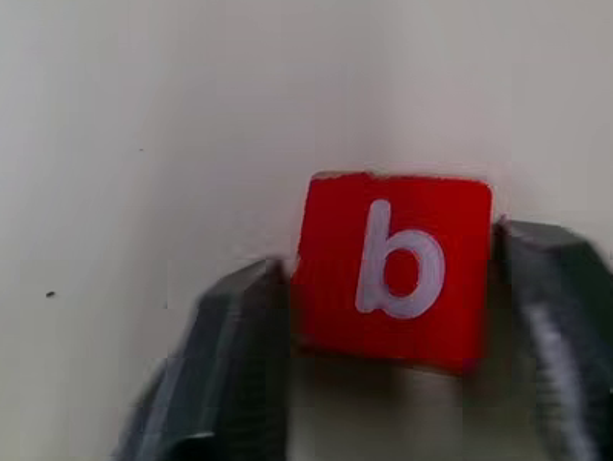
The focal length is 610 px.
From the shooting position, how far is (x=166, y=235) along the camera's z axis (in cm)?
12.6

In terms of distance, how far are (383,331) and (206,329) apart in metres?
0.030

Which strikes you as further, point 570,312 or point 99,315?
point 99,315

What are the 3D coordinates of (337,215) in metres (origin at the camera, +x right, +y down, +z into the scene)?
(0.005, -0.002, 0.104)

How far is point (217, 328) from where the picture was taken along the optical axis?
0.258 ft

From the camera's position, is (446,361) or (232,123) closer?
(446,361)

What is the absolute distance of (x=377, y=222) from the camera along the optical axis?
3.94 inches

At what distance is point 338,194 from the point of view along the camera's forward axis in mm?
106

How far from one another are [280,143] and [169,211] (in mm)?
27

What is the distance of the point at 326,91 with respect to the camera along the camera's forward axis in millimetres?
130

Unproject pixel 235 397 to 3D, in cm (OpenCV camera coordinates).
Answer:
(-0.8, 1.9, 7.0)

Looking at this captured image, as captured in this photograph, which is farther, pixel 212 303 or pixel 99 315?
pixel 99 315

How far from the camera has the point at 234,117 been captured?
133mm

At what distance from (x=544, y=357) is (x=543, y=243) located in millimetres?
16

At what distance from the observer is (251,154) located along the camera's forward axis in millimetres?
129

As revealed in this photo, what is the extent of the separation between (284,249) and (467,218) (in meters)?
0.038

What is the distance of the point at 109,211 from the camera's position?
0.131 meters

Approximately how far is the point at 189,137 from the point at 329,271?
52 millimetres

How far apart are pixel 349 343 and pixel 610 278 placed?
0.129 feet

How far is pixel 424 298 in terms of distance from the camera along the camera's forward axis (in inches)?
3.74

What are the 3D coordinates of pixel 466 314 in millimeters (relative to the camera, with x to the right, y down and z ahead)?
(25, 13, 94)
